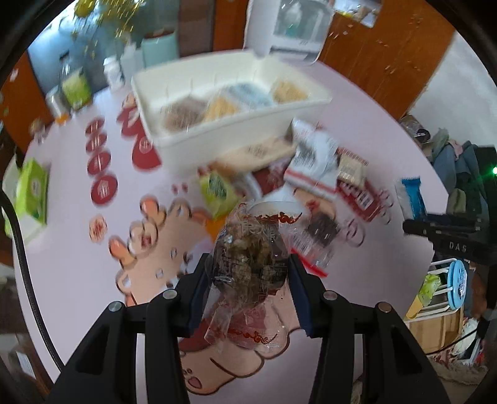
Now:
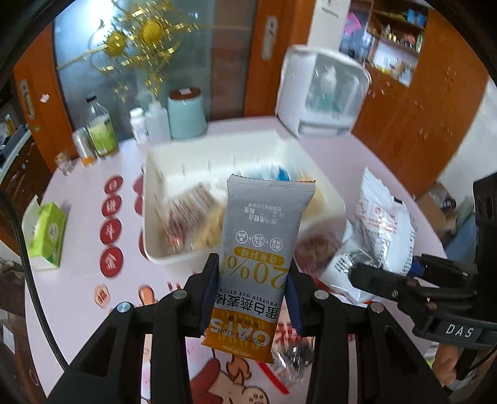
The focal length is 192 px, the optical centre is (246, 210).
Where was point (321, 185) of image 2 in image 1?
[304, 84]
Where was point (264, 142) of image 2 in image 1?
[242, 60]
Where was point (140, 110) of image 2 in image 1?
[114, 57]
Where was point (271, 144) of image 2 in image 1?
[249, 62]
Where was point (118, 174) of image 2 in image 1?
[98, 115]
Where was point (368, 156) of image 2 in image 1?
[338, 78]
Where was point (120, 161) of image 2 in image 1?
[97, 108]
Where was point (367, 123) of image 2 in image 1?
[330, 63]
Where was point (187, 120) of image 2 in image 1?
[162, 56]
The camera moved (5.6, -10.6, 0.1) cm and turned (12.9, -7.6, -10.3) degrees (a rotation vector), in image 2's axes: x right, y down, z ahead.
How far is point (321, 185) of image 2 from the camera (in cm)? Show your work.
In image 1: (304, 84)
Lens distortion: too large to triangulate
Depth ≈ 33.8 cm
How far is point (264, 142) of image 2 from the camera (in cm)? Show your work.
In image 1: (242, 60)
Lens distortion: too large to triangulate
Depth ≈ 41.8 cm
